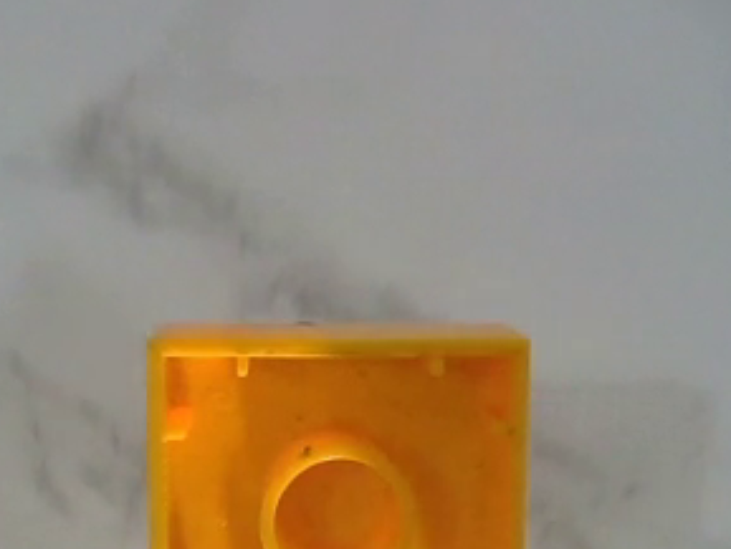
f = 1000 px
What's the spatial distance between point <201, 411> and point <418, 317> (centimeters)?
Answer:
About 6.7 cm.
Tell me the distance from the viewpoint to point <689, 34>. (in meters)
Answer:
It's roughly 0.150 m from the lens.
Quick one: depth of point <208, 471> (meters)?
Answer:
Around 0.084 m.
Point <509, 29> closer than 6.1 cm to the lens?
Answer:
No.
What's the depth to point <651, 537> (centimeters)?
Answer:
Around 14.6 cm.
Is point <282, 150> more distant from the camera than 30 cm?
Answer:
No.
